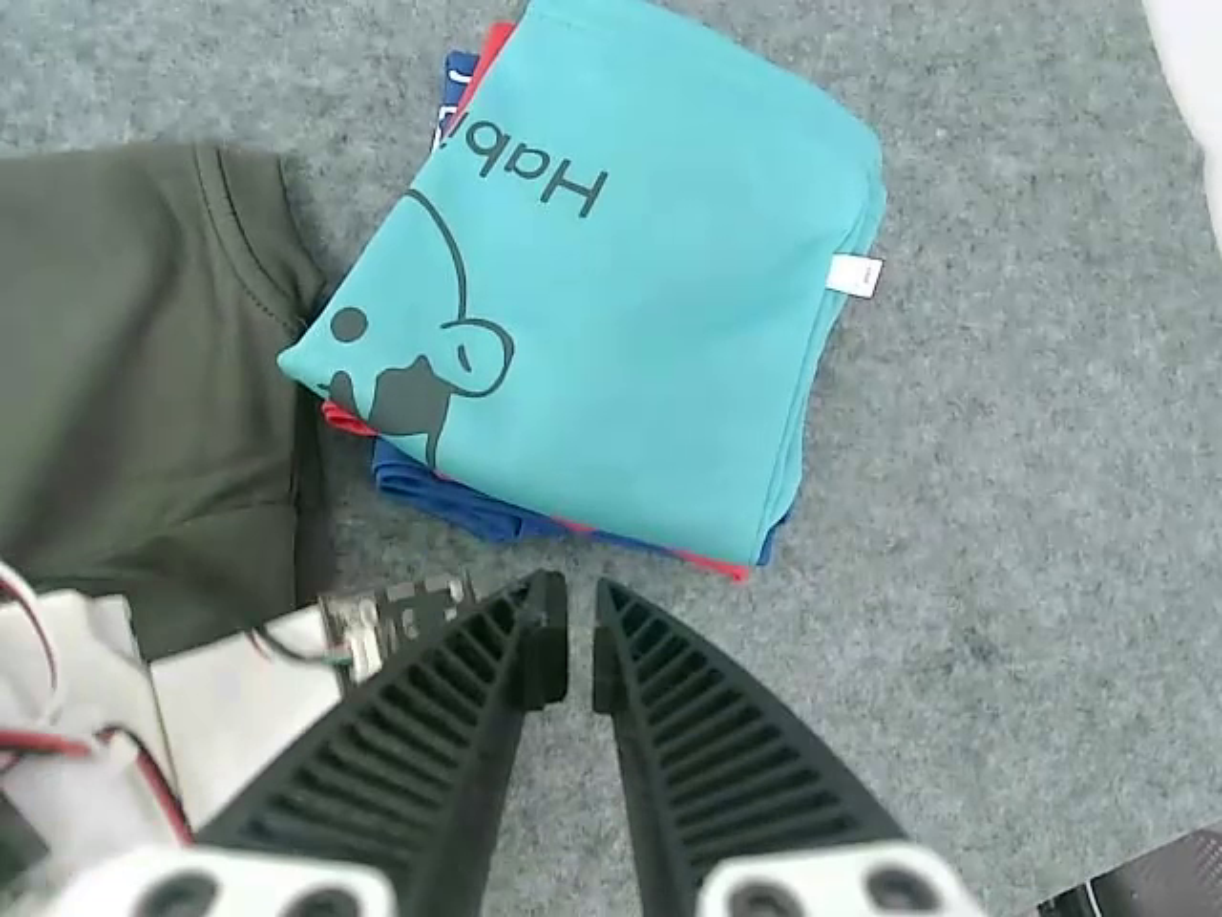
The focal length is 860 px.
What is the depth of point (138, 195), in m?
0.284
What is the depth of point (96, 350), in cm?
27.5
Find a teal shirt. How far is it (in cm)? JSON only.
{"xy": [632, 306], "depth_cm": 25.4}
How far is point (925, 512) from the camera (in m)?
0.346
